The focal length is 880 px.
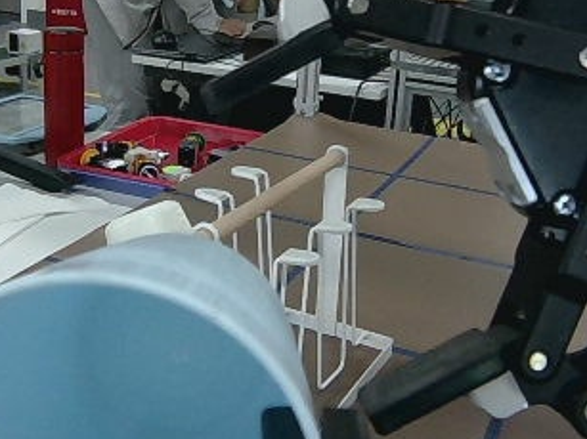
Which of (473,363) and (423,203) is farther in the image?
(423,203)

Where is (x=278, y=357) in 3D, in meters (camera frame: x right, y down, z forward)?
(-0.003, 0.024, 0.154)

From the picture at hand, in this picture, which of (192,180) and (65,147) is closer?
(192,180)

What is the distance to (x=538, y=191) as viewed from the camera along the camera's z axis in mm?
221

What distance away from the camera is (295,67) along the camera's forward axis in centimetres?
21.3

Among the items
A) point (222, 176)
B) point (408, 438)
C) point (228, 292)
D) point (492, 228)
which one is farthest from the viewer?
point (222, 176)

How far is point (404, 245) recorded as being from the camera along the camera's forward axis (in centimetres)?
101.6

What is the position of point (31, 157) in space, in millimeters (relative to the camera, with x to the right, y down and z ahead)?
(-429, -101, 1431)

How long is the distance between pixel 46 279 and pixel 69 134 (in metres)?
1.27

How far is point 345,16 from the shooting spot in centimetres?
20.8

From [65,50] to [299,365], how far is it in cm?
125.9

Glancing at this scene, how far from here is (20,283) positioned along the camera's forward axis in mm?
162

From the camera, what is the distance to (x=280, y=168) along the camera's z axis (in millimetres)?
1224

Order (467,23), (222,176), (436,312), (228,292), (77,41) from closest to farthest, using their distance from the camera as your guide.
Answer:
1. (228,292)
2. (467,23)
3. (436,312)
4. (222,176)
5. (77,41)

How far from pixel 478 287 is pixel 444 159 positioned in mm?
437

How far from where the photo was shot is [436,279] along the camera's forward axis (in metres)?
0.94

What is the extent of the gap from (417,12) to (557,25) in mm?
35

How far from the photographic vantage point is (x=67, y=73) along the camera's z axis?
1357 mm

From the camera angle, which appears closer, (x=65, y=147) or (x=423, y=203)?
(x=423, y=203)

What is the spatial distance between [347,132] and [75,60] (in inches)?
17.62

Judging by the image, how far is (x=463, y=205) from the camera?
115.1cm

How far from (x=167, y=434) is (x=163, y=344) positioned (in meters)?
0.02

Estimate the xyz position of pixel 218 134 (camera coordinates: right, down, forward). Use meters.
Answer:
(-0.129, -0.147, 1.518)
